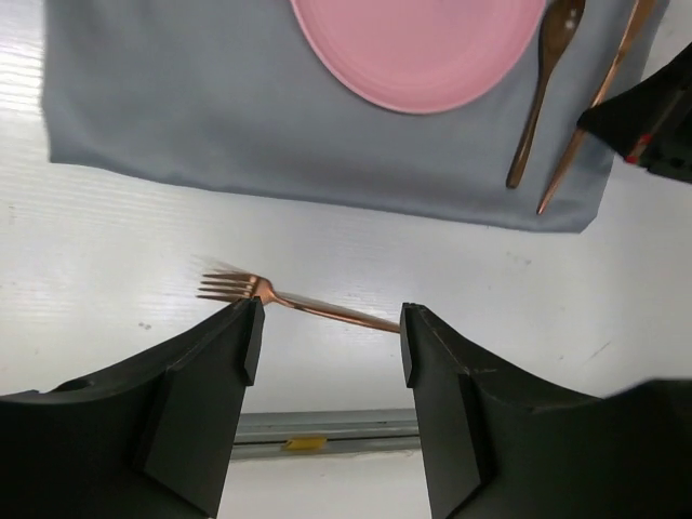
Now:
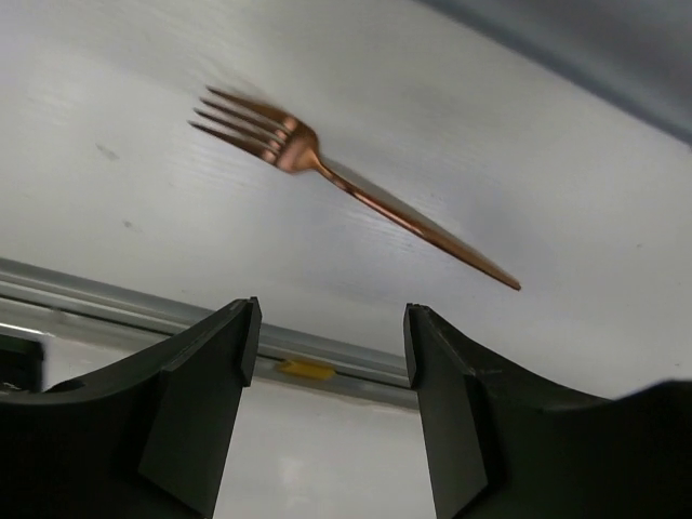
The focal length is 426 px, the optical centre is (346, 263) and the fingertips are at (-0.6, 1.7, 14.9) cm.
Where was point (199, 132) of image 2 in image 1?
[201, 299]
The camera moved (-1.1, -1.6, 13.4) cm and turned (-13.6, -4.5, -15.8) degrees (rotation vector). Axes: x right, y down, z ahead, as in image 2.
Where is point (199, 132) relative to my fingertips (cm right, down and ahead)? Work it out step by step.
Match in image 1: (201, 299)
Lens distortion: small
Without the rotation = (201, 299) rotated by (13.6, 4.5, 15.8) degrees = (244, 162)
Shift in x = 244 − 199 = 45 px
Pixels from centre = 244 − 346 = -102 px
Depth = (focal length × move right − pixels from centre × move ahead) / shift = (426 × (-1.1) − (-102) × 13.4) / 45 = (-468.6 − (-1366.8)) / 45 = 898.2 / 45 = 20.0 cm
Right of the camera = (x − centre x) × depth / focal length = (199 − 346) × 20.0 / 426 = -6.9 cm
Down from the camera = (y − centre y) × depth / focal length = (132 − 263) × 20.0 / 426 = -6.2 cm
Offset = (right, down, depth) − fingertips = (-6.9, -6.2, 20.0) − (-0.6, 1.7, 14.9) = (-6.3, -7.9, 5.1) cm
Would closing now pinch that exact spot? no
